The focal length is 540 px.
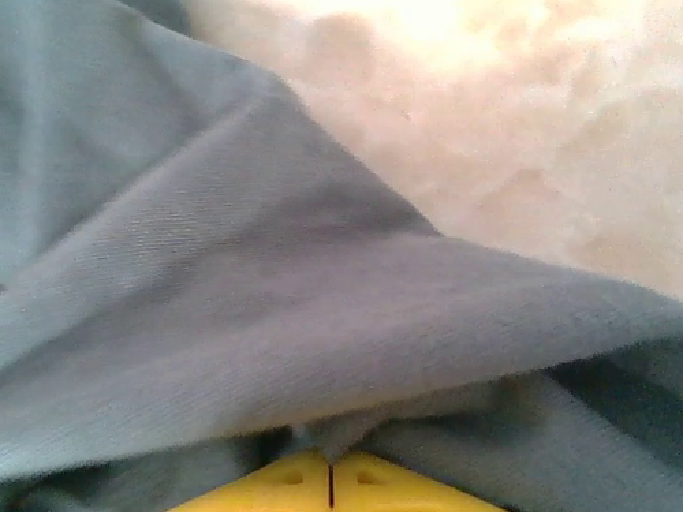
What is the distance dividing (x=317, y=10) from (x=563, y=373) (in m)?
0.129

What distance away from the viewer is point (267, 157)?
115 millimetres

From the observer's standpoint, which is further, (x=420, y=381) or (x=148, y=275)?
(x=148, y=275)

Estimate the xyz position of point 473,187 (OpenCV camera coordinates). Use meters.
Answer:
(0.036, -0.019, 0.149)

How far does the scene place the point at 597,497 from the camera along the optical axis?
0.261ft

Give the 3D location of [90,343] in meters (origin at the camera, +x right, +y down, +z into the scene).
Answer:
(-0.044, 0.015, 0.093)

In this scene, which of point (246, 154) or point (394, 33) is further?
point (394, 33)

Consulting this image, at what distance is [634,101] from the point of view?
0.134 metres

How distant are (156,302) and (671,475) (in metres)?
0.089

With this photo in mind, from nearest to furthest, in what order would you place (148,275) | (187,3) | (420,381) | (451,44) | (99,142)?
(420,381), (148,275), (99,142), (451,44), (187,3)

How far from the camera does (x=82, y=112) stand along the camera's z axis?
12.9 centimetres

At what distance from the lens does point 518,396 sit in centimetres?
8.6

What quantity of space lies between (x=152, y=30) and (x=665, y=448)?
143 millimetres

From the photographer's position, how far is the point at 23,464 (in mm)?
72

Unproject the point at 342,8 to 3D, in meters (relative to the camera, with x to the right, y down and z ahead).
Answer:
(0.000, -0.074, 0.163)

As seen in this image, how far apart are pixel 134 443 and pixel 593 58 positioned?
0.136 meters

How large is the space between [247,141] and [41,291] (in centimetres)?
5.0

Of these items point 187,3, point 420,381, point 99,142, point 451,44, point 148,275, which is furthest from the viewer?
point 187,3

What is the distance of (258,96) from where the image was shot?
0.125m

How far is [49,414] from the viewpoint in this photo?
2.93 inches

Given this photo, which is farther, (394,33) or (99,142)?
(394,33)

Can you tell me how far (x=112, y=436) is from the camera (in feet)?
0.234

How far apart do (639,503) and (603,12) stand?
11.5 centimetres
